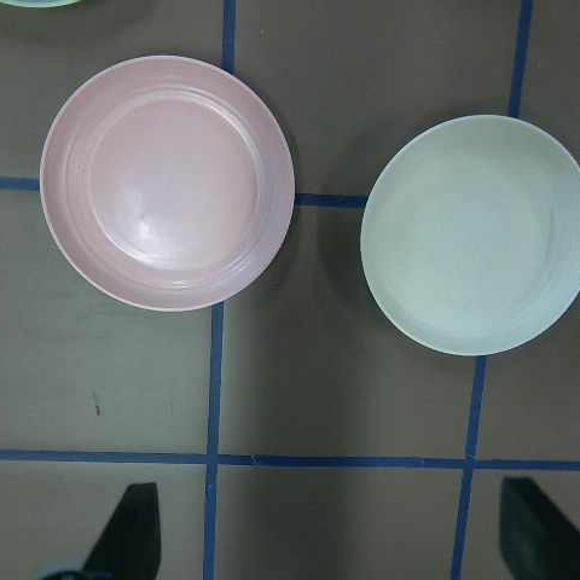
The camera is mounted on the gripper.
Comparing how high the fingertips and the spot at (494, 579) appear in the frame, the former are higher.
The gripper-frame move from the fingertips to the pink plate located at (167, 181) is 10.9 cm left, 11.7 cm up and 32.3 cm forward.
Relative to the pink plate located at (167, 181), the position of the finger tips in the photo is lower.
